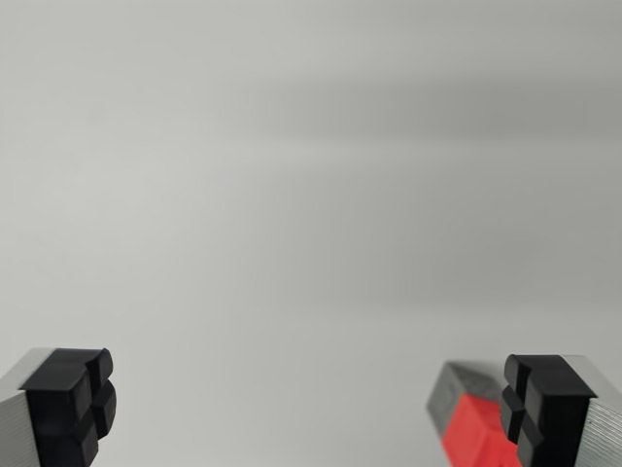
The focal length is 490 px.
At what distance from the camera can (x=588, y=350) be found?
50.0cm

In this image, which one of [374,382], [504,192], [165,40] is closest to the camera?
[165,40]

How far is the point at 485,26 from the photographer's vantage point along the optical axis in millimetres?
428

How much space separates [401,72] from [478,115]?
80mm

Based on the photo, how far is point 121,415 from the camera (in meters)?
0.489

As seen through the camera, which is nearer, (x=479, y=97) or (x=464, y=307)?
(x=479, y=97)

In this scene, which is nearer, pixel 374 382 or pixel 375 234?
pixel 375 234

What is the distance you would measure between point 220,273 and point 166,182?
0.097 metres

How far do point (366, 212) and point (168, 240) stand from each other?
185 mm

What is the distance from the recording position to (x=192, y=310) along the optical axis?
0.470 meters

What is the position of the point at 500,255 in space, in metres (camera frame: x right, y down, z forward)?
(0.174, 0.019, 0.474)

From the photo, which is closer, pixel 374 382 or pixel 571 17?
pixel 571 17

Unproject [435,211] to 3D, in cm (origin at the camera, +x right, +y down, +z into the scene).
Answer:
(11.0, -2.2, 46.1)

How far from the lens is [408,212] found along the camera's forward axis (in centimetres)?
46.0

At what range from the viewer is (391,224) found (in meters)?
0.461

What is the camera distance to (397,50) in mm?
428

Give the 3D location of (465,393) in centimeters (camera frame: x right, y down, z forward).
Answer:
(13.1, 14.1, 44.2)

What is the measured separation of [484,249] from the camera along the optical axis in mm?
471

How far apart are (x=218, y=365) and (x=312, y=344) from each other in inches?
3.71

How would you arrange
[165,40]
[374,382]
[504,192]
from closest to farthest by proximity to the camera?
[165,40] → [504,192] → [374,382]

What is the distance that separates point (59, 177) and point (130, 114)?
85mm

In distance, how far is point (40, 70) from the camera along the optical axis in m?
0.417

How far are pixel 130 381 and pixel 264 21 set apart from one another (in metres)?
0.356
